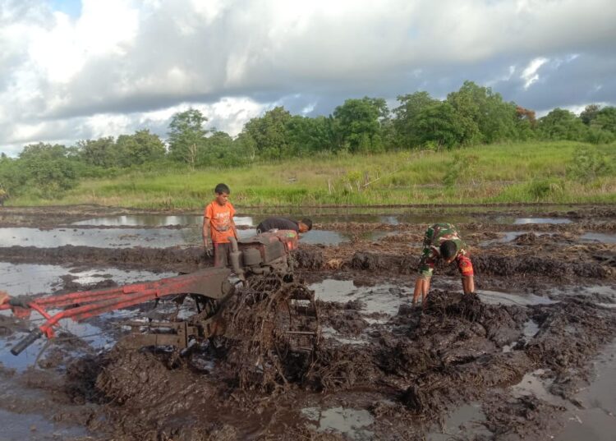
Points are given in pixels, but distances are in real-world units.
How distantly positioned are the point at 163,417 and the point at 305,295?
1700 millimetres

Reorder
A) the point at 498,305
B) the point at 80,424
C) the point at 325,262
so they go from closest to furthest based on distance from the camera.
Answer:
1. the point at 80,424
2. the point at 498,305
3. the point at 325,262

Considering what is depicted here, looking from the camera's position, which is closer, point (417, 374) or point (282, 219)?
point (417, 374)

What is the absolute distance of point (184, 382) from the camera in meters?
4.78

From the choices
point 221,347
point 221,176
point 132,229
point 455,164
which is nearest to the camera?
point 221,347

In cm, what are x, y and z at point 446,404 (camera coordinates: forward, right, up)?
(427, 121, -160)

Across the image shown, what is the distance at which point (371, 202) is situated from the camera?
20.0m

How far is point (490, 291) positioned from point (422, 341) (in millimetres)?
2674

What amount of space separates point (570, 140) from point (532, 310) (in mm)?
34851

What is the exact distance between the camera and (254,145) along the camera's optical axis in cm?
4394

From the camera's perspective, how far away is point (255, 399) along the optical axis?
4.40 m

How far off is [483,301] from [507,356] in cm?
216

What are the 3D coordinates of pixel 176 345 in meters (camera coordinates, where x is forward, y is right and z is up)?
(4.74, -1.27, -1.21)

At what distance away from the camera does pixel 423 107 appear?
37.6 meters

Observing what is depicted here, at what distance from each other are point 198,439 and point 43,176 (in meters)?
30.6

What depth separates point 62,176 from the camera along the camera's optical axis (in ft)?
99.6

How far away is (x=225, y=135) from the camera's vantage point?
175ft

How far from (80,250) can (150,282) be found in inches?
373

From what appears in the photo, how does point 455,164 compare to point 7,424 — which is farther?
point 455,164

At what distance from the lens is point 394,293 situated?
7.80 m

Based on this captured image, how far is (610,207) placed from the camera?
52.2 feet

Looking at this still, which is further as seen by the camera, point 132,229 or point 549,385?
point 132,229

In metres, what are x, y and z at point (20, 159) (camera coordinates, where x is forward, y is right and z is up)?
(41.84, -24.58, 5.19)
